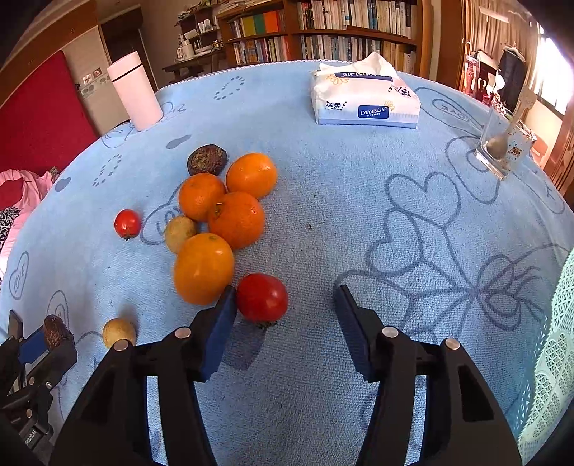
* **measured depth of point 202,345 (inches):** 2.7
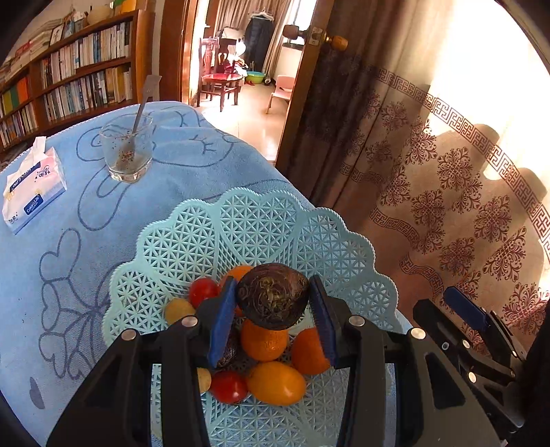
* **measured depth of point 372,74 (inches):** 22.8
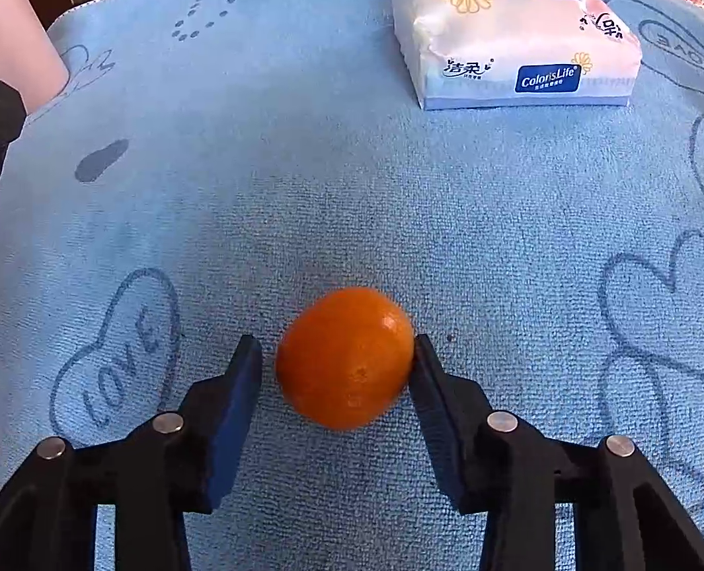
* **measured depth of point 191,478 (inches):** 2.7
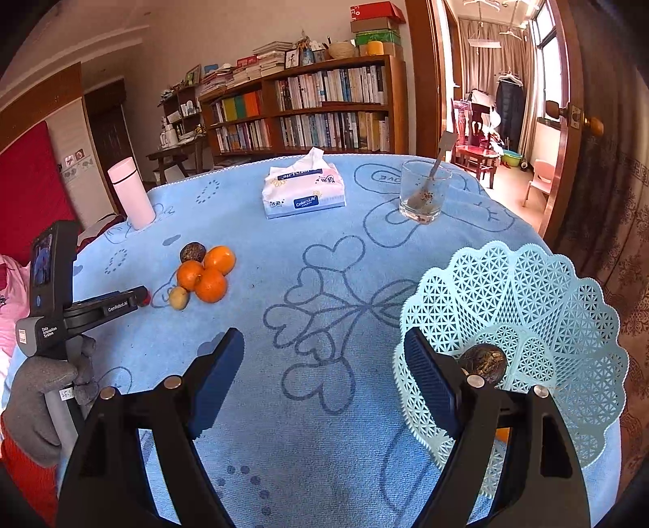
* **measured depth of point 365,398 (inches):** 6.7
